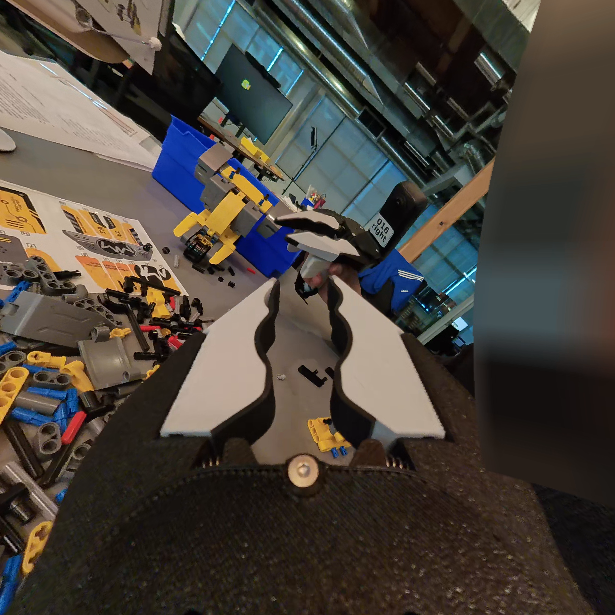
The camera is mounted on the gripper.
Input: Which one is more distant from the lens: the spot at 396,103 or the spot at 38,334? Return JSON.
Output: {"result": "spot at 396,103"}
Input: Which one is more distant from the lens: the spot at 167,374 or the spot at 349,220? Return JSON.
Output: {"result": "spot at 349,220"}
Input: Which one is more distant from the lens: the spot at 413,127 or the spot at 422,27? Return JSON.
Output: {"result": "spot at 413,127"}
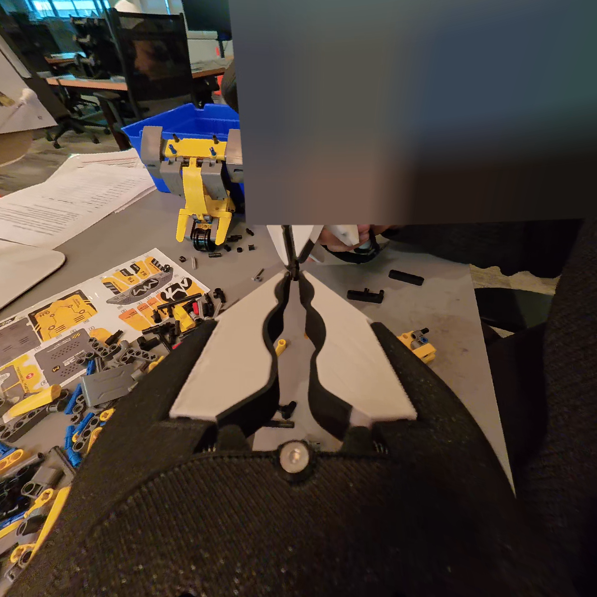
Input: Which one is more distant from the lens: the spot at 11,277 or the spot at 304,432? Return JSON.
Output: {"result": "spot at 11,277"}
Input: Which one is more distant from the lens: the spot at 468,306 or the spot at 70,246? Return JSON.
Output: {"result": "spot at 70,246"}
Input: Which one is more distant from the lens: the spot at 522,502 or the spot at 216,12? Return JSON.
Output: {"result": "spot at 216,12"}
